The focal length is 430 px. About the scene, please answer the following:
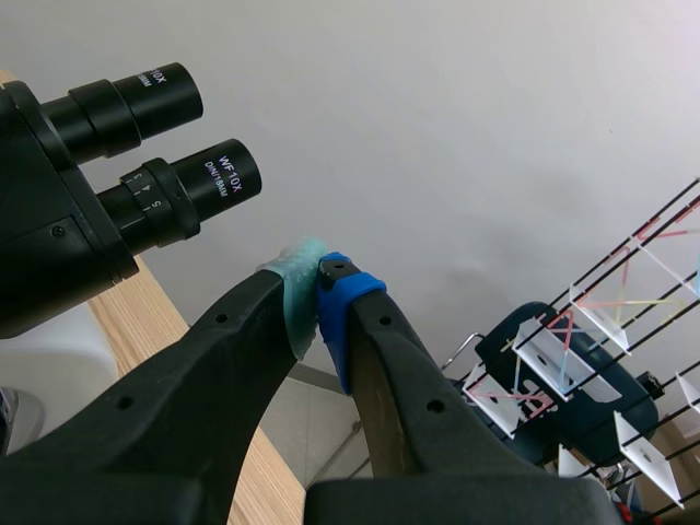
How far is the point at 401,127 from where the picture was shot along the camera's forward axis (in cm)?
100.8

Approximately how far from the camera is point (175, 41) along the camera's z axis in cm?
86.9

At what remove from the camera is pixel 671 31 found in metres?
0.90

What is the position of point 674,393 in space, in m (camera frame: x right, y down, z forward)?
(1.044, 0.438, 1.388)

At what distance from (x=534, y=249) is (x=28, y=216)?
128.3 cm

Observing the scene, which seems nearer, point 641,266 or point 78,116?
point 78,116

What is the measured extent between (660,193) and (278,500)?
1.23 meters

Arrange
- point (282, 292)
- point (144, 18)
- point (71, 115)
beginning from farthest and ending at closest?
point (144, 18) > point (71, 115) > point (282, 292)

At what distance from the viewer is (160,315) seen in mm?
543

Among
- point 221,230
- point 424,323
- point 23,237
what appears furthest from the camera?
point 424,323

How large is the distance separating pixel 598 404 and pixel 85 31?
4.539 feet

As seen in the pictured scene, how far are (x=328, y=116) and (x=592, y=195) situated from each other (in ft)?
2.42

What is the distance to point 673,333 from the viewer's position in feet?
4.36

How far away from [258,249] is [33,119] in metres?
1.08

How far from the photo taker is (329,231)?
3.878 feet

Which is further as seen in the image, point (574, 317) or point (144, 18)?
point (574, 317)

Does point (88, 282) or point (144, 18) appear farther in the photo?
point (144, 18)

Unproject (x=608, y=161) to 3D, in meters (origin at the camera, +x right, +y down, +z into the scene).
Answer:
(0.646, -0.254, 1.087)

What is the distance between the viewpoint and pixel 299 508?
47.0cm

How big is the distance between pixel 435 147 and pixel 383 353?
3.366 feet

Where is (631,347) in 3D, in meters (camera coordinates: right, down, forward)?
(0.546, 0.173, 0.841)

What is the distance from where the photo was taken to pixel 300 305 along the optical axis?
0.12 m

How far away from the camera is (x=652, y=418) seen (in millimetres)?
959
